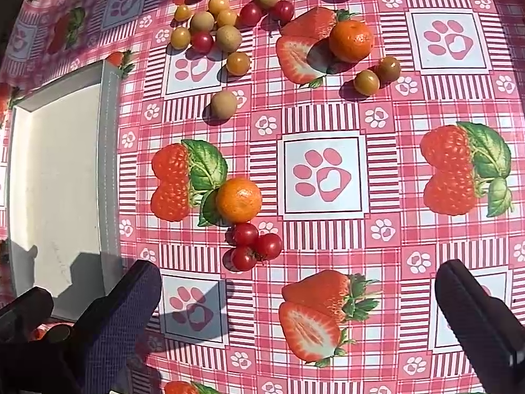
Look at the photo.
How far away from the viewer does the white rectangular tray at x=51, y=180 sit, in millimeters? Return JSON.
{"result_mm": 341}
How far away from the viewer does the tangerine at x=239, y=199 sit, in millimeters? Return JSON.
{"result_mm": 256}
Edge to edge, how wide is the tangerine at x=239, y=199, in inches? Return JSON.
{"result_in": 1.4}
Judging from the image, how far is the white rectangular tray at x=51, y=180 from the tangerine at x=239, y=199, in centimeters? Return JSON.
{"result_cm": 29.1}
